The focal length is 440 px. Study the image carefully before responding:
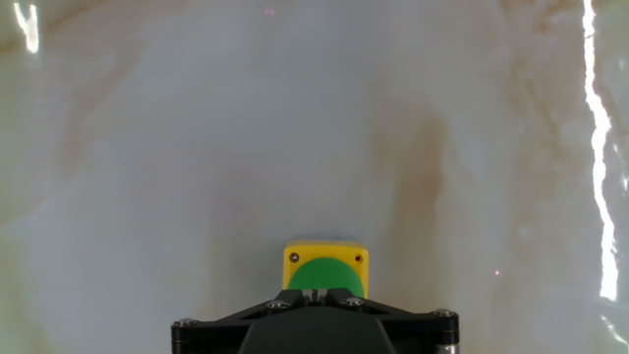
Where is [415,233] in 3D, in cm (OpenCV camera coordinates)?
(9.1, 4.7, 41.8)

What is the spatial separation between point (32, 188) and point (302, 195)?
0.812ft

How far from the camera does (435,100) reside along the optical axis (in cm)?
41.6

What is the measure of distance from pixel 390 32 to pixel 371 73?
0.136 ft

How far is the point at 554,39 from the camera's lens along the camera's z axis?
0.417m

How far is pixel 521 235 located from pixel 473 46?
0.183m

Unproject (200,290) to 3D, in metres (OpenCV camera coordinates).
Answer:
(-0.110, 0.100, 0.414)

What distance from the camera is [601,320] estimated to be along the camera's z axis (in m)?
0.423

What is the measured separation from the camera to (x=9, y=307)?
0.410 meters

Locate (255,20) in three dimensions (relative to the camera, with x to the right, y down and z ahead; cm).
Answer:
(-5.9, -15.1, 41.2)

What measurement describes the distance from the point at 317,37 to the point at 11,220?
1.082 feet

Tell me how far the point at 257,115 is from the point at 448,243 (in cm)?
21.5

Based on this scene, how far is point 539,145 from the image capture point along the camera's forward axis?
0.419m

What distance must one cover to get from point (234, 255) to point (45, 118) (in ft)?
0.702

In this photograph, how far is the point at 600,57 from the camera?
41.8cm

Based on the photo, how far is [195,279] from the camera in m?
0.413

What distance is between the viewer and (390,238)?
0.418 meters

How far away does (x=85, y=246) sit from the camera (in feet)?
1.347
